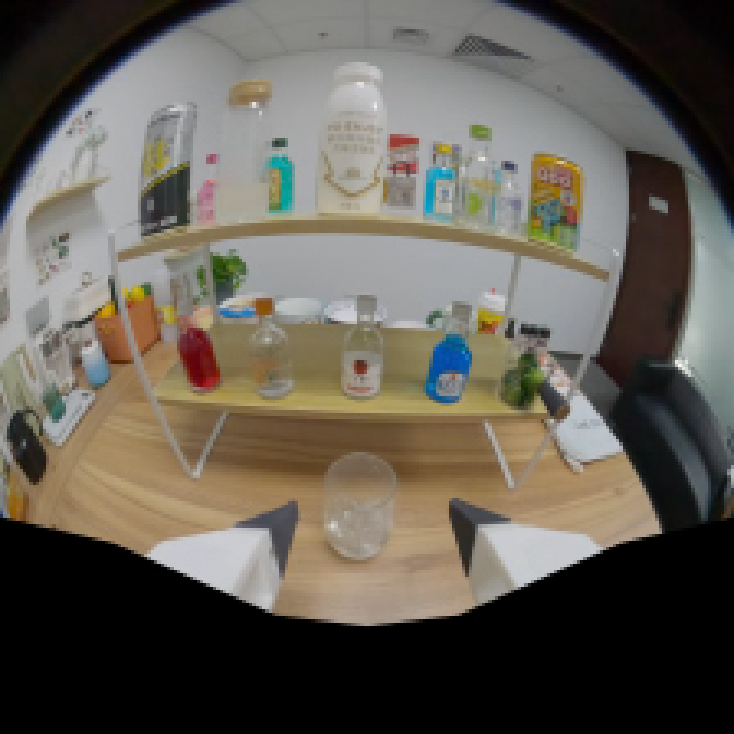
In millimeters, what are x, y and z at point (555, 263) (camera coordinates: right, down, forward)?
(156, -88, 188)

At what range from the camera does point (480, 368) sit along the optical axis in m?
0.35

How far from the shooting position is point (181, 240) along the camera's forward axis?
173mm

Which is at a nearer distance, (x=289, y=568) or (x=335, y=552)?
(x=289, y=568)

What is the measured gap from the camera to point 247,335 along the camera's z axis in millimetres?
391

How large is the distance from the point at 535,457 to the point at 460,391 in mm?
160

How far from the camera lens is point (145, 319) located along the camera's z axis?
61.1 cm

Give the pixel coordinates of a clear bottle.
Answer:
(270,355)

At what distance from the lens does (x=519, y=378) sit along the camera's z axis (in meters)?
0.26

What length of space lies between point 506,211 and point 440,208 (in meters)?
0.08

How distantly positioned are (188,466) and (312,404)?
0.23m

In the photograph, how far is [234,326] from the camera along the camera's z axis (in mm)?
417

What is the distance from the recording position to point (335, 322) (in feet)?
2.10

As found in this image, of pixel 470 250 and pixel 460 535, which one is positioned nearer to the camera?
pixel 460 535

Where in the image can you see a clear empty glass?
[358,502]

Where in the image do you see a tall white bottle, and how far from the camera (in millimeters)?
[352,139], 153 millimeters

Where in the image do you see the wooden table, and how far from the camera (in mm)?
[165, 476], 336 mm

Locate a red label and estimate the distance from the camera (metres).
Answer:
[362,352], 0.252 metres

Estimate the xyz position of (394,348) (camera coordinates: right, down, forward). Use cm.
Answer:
(3.6, -2.6, 37.6)

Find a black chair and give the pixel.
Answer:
(679, 434)

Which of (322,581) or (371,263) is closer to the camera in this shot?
(322,581)

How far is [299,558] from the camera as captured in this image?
0.893ft

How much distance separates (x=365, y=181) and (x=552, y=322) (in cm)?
261.8
